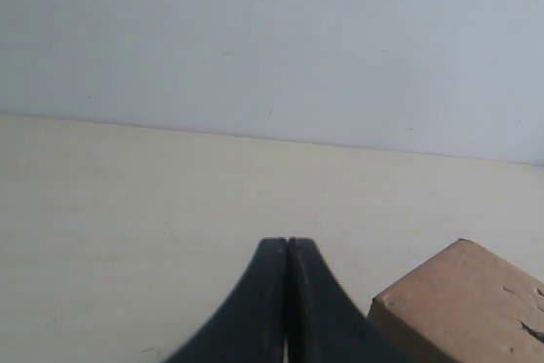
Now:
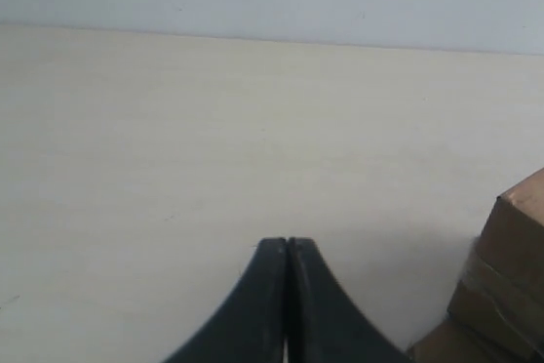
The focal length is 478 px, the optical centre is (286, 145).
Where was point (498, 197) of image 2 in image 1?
[373, 299]
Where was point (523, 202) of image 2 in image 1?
[394, 304]
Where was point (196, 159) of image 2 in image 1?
[91, 255]
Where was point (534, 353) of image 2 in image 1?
out of view
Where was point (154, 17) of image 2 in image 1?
[62, 104]
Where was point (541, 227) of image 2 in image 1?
[409, 328]
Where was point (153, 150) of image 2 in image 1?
[44, 245]
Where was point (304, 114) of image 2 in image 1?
[209, 207]
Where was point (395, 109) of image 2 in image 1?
[297, 203]
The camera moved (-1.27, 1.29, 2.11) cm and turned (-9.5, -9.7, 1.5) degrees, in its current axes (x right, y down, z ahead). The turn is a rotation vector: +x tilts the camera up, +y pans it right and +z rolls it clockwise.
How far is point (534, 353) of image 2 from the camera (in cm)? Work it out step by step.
Same point in image 1: out of view, so can't triangulate
Estimated depth ≈ 26.1 cm
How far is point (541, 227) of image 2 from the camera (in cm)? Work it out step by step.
Same point in image 1: (409, 328)
Lens distortion: small
Corrected for the turn = (409, 328) rotated by (9.5, 9.7, -1.5) degrees = (496, 245)
Parallax in x = 496 - 541 = -45 px
Pixels from centre = 496 - 286 = 210 px
Depth = (focal length × move right - pixels from centre × move ahead) / parallax = (478 × (-1.27) - 210 × 2.11) / (-45) = (-607.06 - 443.1) / (-45) = -1050.16 / (-45) = 23.3 cm
